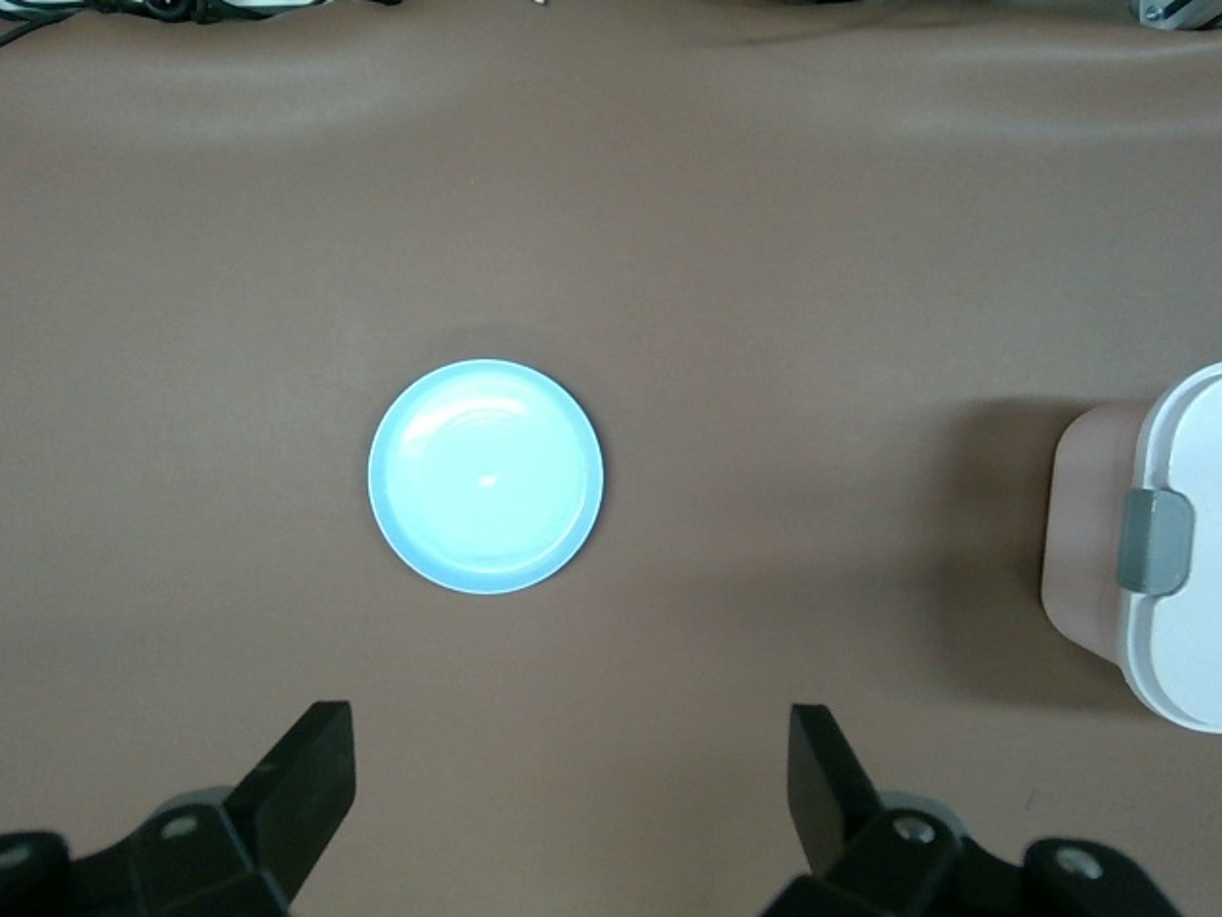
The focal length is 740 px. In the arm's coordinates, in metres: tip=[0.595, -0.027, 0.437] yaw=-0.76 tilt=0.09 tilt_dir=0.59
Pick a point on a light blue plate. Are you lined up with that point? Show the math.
Light blue plate: at (485, 457)
Going straight down, the gripper lands at: (595, 543)
Gap right in the picture ≈ -0.087 m
Gap up in the picture ≈ 0.071 m
Picture right, in the arm's axes = (cos(yaw), sin(yaw)) = (cos(-0.76), sin(-0.76)) = (0.725, -0.689)
Picture up, in the arm's axes = (-sin(yaw), cos(yaw)) = (0.689, 0.725)
Move = gap right × picture right + gap up × picture up = -0.087 × (0.725, -0.689) + 0.071 × (0.689, 0.725) = (-0.014, 0.111) m
New position = tip + move = (0.595, -0.027) + (-0.014, 0.111) = (0.581, 0.084) m
Distance to move = √((-0.014)² + 0.111²) = 0.112 m
Lined up (within 0.02 m)? 0.112 ≥ 0.02, so no
